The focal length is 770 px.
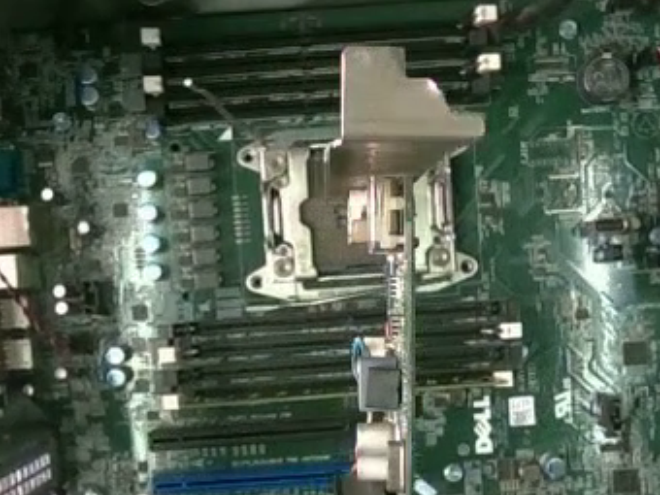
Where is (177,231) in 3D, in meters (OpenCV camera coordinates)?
(-0.068, -0.006, 0.343)

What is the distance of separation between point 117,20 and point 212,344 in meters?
0.149

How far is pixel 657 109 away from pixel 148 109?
0.733ft

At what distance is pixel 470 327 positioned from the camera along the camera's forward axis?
337mm

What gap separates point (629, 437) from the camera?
1.107ft

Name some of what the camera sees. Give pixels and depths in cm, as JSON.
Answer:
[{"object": "motherboard", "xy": [567, 301], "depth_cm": 34.2}]

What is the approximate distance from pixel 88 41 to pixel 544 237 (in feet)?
0.725

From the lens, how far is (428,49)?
347 mm

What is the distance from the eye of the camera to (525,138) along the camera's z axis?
34.7cm

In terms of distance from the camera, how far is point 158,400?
0.339 metres

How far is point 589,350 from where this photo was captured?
1.117ft

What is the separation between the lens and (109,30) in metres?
0.351

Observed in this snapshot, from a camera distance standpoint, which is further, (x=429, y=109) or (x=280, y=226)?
(x=280, y=226)

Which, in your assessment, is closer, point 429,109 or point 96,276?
point 429,109

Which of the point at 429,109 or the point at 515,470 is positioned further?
the point at 515,470

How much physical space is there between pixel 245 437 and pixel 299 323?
0.186 feet

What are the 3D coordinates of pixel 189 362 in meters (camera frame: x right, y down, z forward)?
(-0.062, 0.051, 0.334)

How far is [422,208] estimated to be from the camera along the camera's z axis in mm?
341
